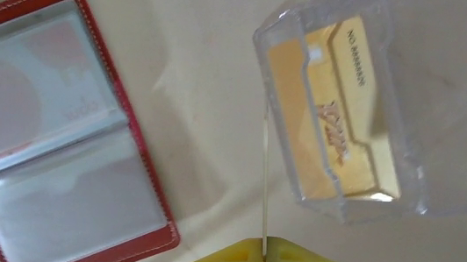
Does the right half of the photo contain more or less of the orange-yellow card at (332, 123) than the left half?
More.
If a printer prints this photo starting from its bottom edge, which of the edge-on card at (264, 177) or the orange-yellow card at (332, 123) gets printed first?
The edge-on card.
